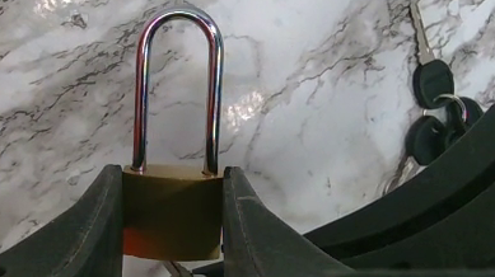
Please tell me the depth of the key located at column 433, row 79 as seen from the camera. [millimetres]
290 mm

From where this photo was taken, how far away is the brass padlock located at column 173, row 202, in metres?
0.14 m

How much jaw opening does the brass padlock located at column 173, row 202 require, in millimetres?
24 mm

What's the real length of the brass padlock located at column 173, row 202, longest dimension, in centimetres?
7 cm

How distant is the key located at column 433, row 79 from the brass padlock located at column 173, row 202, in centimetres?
21 cm

